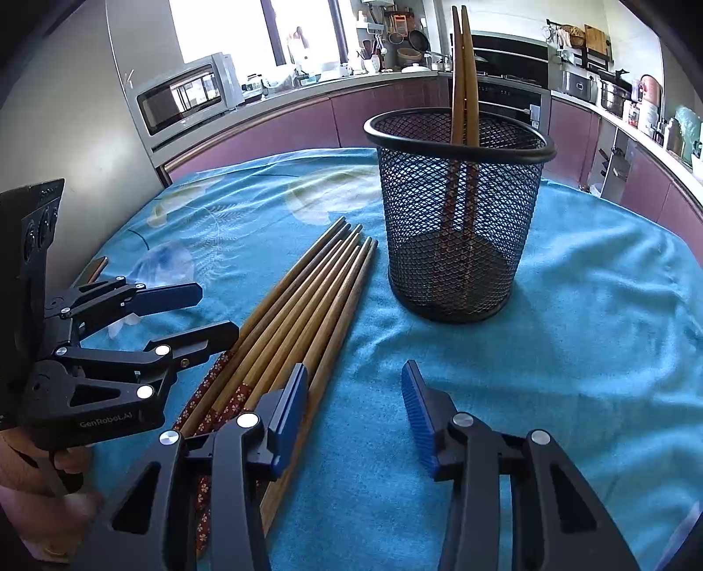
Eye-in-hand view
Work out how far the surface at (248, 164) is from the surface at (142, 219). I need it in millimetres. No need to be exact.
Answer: About 223 mm
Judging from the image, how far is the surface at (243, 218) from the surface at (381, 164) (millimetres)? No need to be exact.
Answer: About 204 mm
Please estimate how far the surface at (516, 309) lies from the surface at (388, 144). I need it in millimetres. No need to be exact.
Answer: About 117 mm
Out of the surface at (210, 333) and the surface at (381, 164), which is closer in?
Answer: The surface at (381, 164)
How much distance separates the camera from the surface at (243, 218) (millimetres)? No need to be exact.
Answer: About 264 mm
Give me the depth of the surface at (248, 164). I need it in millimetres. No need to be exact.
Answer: About 379 mm
